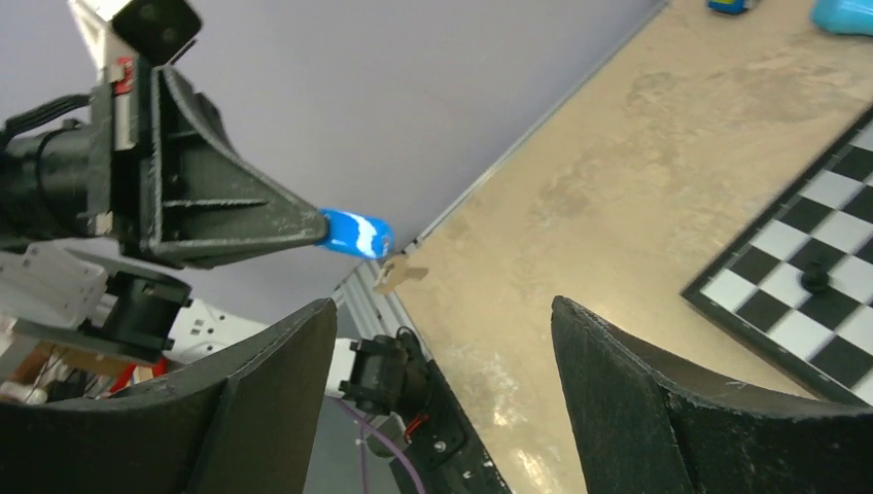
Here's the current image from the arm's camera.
Sideways distance, fingertips to the blue-headed key at pixel (358,237)? Give it in millimetres. 43 millimetres left
How much reach is still needed along the approach axis to get level with the blue-headed key at pixel (358,237)? Give it in millimetres. 85 millimetres
